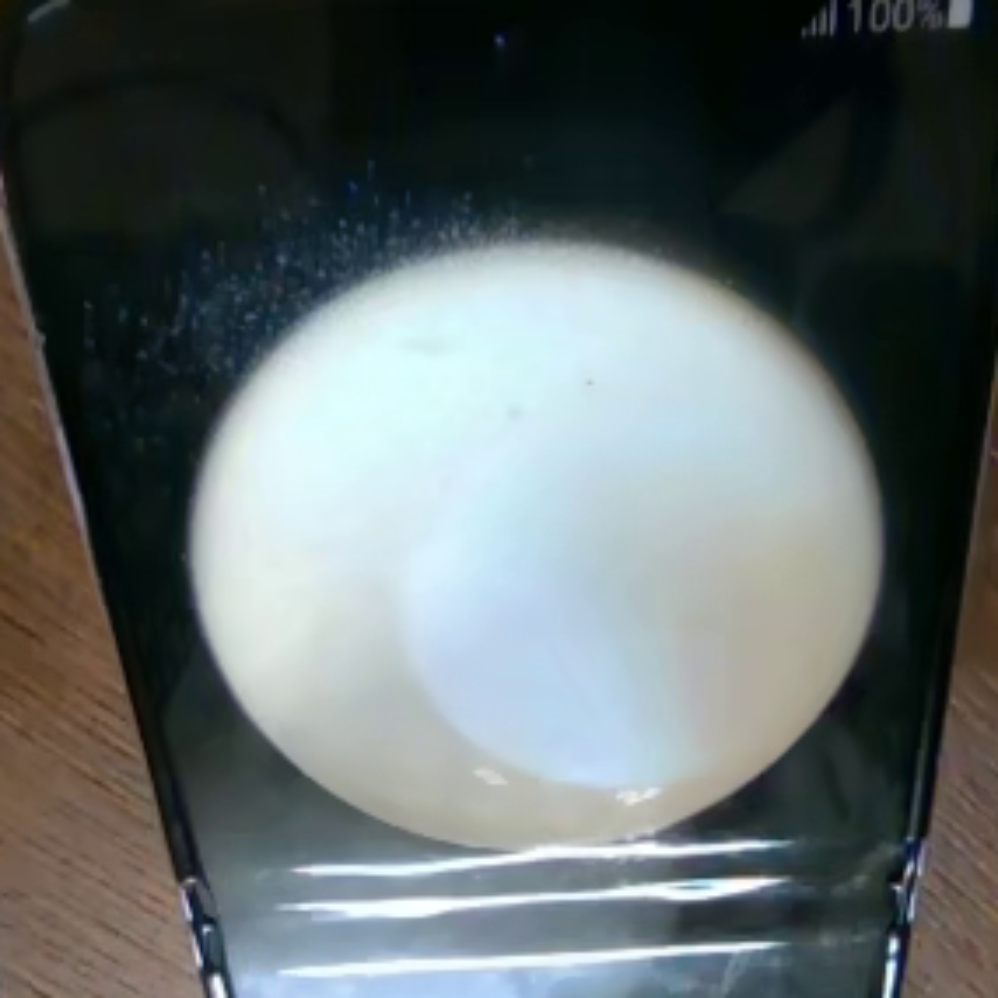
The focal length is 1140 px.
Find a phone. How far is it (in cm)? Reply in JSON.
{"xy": [313, 127], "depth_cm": 7.8}
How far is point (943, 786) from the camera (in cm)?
11.7
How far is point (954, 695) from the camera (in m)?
0.112
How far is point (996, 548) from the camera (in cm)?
10.5
